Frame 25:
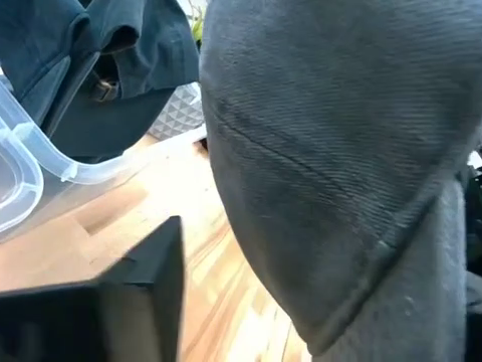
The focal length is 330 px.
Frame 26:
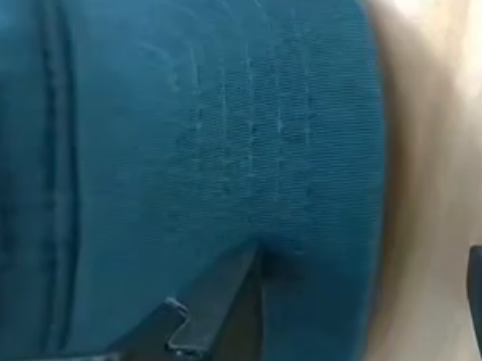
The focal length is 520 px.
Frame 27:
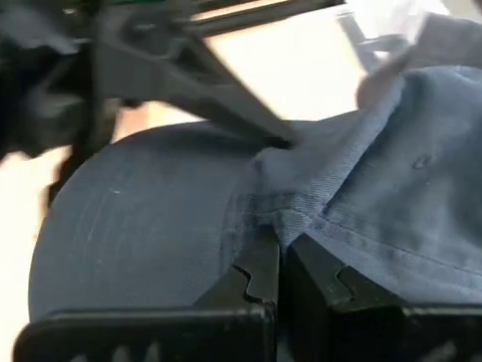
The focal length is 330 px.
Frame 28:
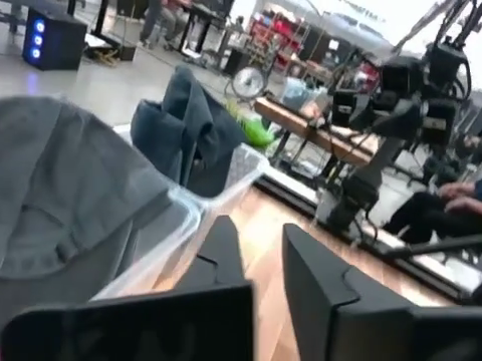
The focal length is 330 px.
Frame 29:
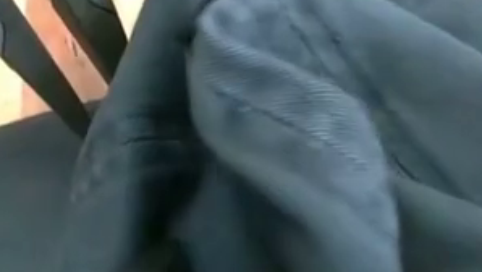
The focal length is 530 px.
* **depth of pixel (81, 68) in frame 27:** 13.2 cm
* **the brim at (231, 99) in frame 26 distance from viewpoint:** 13.2 cm
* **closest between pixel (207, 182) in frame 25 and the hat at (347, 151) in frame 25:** the hat at (347, 151) in frame 25
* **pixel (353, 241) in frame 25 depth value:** 7.8 cm
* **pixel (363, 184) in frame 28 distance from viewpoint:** 75.7 cm
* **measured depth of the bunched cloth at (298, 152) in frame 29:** 9.0 cm
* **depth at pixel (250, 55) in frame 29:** 9.8 cm
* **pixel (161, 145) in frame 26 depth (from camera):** 13.8 cm
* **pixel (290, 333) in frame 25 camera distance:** 56.6 cm
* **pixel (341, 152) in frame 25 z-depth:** 7.8 cm
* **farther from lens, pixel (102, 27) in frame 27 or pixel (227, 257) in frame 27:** pixel (102, 27) in frame 27
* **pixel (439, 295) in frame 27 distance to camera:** 11.8 cm
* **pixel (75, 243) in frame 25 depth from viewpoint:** 37.1 cm
